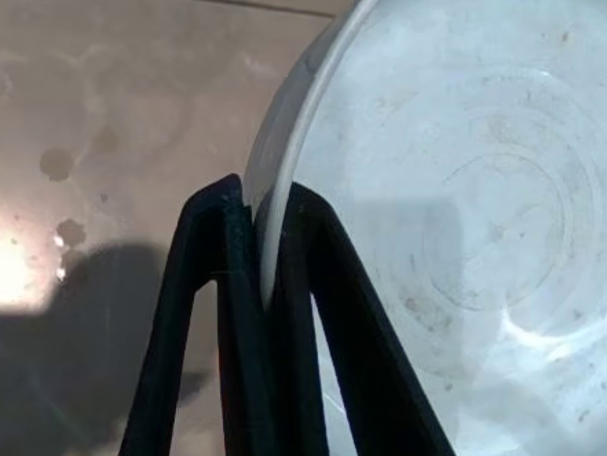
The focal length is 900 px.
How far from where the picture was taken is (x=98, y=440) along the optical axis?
0.713m

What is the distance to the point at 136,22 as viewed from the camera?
2.464 feet

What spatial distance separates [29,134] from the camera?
28.06 inches

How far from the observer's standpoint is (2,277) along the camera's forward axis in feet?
2.283

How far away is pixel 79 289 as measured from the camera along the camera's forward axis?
0.718m

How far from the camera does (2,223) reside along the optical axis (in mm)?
699

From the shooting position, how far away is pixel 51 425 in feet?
2.303

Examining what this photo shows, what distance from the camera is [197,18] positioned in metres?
0.770
